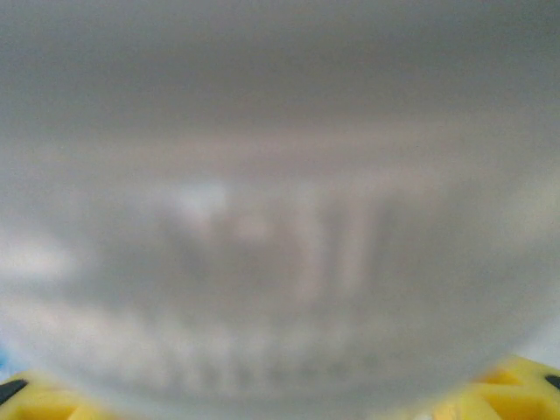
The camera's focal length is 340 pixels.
range to the point at (511, 386) - 6.0 centimetres
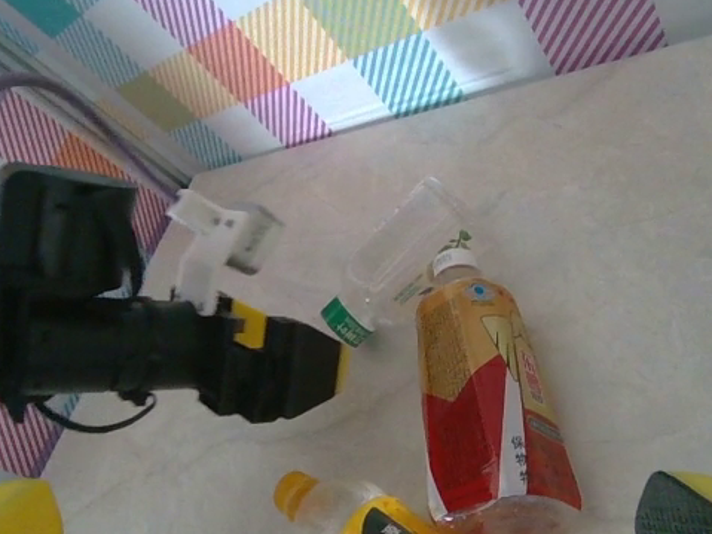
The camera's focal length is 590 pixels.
range to the point at (232, 396) - 34.8 centimetres
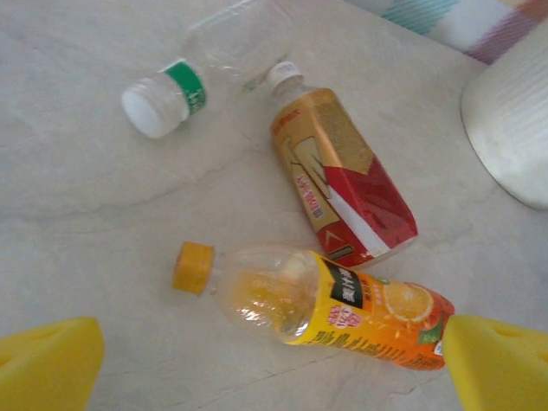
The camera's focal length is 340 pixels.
range to the point at (513, 160) - 41.9 centimetres
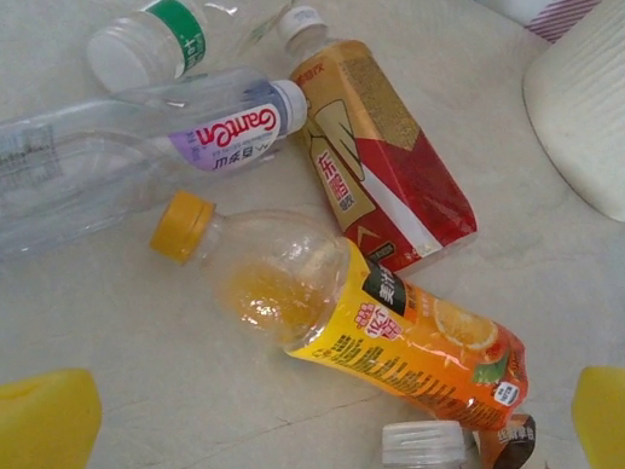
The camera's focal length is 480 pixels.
range to the point at (606, 196) - 46.5 centimetres
